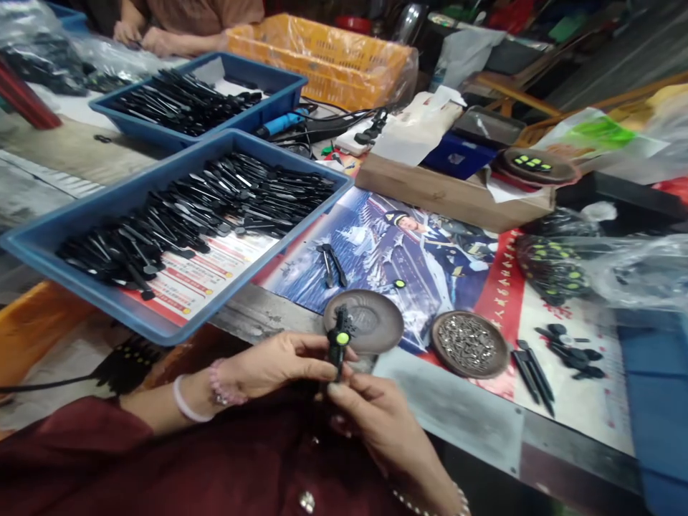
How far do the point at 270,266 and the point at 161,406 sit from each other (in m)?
0.251

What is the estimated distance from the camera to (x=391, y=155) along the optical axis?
43.0cm

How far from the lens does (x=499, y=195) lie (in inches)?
17.85

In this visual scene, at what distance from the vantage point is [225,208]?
0.369 meters

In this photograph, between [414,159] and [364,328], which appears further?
[414,159]

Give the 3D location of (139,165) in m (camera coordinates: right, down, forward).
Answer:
(-0.424, -0.259, 0.394)

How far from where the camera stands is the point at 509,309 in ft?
1.501

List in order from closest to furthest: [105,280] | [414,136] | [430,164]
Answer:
[105,280], [414,136], [430,164]

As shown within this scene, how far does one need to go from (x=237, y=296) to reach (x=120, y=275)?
0.170 metres

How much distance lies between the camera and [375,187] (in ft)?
1.672

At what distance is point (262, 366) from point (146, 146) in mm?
647

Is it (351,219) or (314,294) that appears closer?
(314,294)

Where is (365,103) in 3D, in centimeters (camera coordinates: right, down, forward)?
(5.6, -58.9, 68.2)

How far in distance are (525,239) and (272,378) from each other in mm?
577

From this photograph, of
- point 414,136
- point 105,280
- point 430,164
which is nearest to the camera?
point 105,280

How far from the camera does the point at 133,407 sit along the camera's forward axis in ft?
0.621

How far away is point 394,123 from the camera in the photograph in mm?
385

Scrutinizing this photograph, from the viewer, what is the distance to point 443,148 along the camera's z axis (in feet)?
1.336

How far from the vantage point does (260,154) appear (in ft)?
1.389

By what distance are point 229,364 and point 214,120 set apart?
565 millimetres

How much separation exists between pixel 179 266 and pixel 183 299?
7.0 cm

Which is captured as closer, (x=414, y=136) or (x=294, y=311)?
(x=294, y=311)

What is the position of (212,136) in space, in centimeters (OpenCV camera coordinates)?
(-24.2, -29.9, 37.8)
